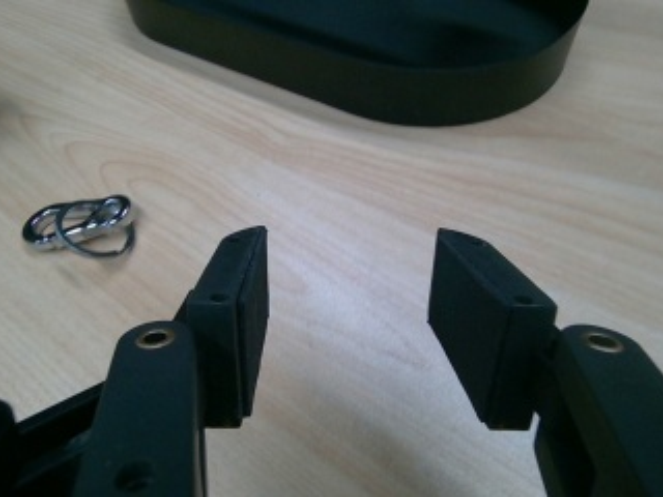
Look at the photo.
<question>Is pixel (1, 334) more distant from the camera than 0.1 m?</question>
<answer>yes</answer>
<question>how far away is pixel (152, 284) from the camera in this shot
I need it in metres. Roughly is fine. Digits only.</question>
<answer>0.17</answer>
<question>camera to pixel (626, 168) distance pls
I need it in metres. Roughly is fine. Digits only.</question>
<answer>0.19</answer>
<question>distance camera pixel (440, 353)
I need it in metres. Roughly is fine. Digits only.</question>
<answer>0.15</answer>
